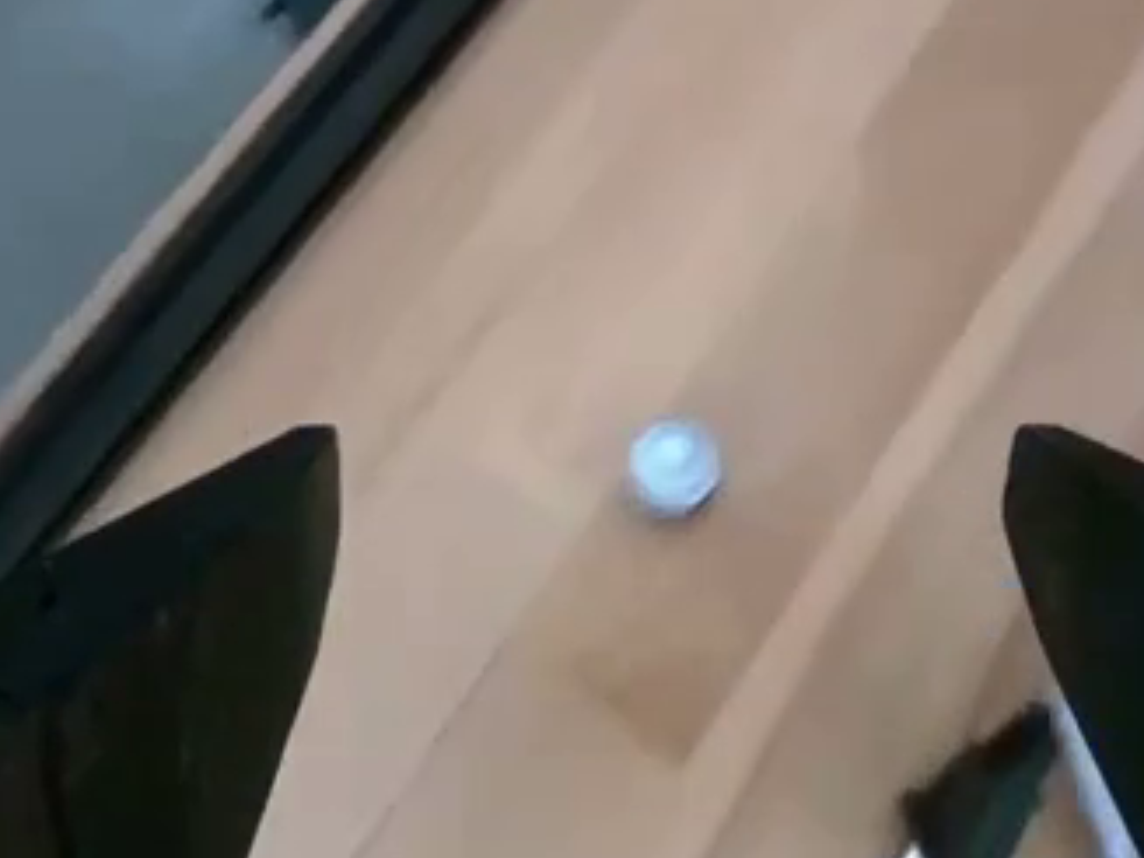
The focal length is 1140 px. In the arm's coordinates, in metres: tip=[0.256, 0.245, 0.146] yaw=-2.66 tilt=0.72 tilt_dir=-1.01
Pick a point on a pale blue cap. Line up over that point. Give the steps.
Pale blue cap: pixel (673, 467)
Going straight down, the gripper lands at: (683, 611)
Error right in the image ≈ -0.001 m
Error up in the image ≈ 0.026 m
Image right, in the arm's axes = (cos(yaw), sin(yaw)) = (cos(-2.66), sin(-2.66)) = (-0.886, -0.463)
Image up, in the arm's axes = (-sin(yaw), cos(yaw)) = (0.463, -0.886)
Move = error right × image right + error up × image up = -0.001 × (-0.886, -0.463) + 0.026 × (0.463, -0.886) = (0.013, -0.023) m
New position = tip + move = (0.256, 0.245) + (0.013, -0.023) = (0.269, 0.222) m
Length of the move = √(0.013² + (-0.023)²) = 0.026 m
Lined up to begin with (within 0.02 m)? 0.026 ≥ 0.02, so no
